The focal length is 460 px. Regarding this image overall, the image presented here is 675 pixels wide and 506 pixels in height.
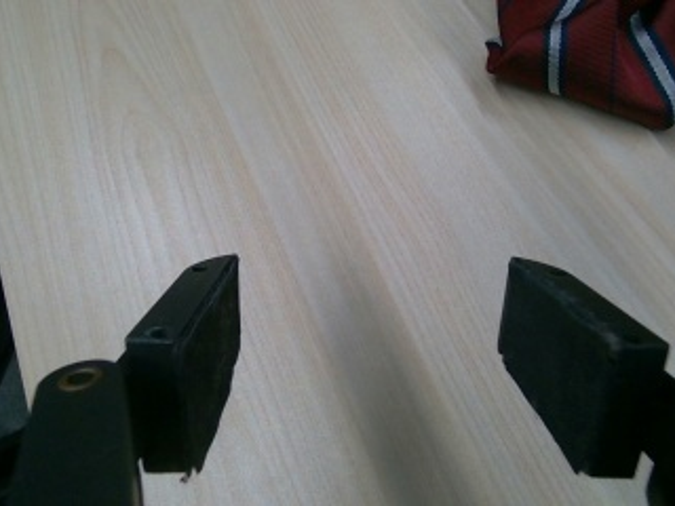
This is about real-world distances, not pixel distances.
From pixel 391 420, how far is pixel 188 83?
15.6 cm

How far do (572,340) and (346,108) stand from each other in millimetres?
131

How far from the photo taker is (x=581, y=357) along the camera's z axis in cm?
7.5

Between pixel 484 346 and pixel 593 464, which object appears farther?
pixel 484 346

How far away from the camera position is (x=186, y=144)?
184mm

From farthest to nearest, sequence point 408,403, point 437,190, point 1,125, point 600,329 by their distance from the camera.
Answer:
point 1,125 → point 437,190 → point 408,403 → point 600,329

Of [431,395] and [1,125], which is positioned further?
[1,125]

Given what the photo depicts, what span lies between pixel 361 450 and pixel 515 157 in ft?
0.38

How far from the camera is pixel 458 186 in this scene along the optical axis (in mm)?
168

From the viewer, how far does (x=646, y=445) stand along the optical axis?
7.0cm

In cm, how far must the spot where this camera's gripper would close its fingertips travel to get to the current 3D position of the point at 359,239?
5.5

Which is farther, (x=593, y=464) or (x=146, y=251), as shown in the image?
(x=146, y=251)

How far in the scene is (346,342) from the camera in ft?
0.51

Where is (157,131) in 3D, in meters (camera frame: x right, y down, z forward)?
(-0.074, -0.050, 0.187)

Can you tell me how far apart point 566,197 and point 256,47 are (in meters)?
0.14

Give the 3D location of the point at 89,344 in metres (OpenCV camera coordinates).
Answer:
(-0.090, 0.033, 0.163)

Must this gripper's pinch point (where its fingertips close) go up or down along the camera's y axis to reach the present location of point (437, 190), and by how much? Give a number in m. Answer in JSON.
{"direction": "up", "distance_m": 0.029}

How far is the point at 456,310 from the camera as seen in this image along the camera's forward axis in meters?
0.16

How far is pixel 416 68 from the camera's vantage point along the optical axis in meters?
0.18

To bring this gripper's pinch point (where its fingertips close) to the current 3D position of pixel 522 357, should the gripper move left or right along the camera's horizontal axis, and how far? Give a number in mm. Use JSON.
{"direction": "right", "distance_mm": 32}

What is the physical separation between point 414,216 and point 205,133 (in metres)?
0.09

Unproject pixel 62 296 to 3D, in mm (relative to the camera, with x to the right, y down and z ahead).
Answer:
(-104, 16, 170)

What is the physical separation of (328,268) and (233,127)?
0.07 meters

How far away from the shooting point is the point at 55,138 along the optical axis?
0.19 metres

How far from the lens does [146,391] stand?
0.07 meters

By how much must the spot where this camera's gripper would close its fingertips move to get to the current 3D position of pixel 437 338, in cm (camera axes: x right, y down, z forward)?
(2.7, 2.2, 4.1)

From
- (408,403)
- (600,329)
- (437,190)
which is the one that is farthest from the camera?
(437,190)
